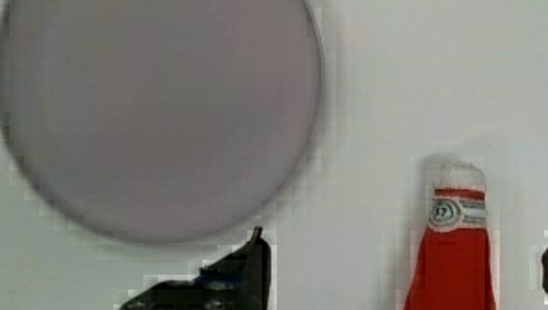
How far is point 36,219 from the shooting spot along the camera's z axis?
0.385m

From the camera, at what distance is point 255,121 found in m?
0.371

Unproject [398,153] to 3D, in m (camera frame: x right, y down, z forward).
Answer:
(0.085, -0.001, 0.387)

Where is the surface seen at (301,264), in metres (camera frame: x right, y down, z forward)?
(0.019, 0.076, 0.396)

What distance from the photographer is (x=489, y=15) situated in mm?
376

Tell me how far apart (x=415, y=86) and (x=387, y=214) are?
8.9cm

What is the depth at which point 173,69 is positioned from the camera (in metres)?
0.361

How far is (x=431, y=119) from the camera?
15.14 inches

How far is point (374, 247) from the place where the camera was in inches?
15.59

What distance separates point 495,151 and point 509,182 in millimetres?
25

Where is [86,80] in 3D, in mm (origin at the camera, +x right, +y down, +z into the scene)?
(-116, -46, 360)

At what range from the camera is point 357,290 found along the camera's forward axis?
0.400 meters

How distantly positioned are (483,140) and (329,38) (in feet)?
0.421

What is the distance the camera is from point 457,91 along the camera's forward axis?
1.255 feet

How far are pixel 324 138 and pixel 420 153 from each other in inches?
2.65

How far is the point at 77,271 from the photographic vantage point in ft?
1.282

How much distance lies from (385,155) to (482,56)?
9.2 centimetres

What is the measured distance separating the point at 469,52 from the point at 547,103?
68 millimetres
